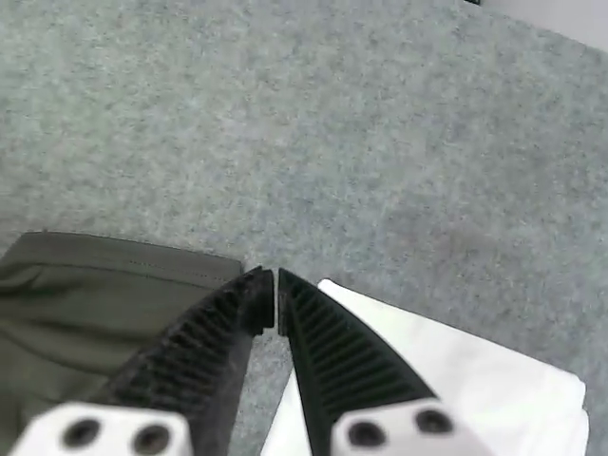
the folded white shirt at [446, 381] distance from lens (m) = 0.236
depth offset point [161, 157] relative to point [60, 427] (m) = 0.168
camera proximity point [563, 80] vs point [295, 86] = point [295, 86]
distance from point [161, 157] to the folded white shirt at [446, 381] (m) = 0.199
sensor-to-point [252, 183] distance (m) = 0.247
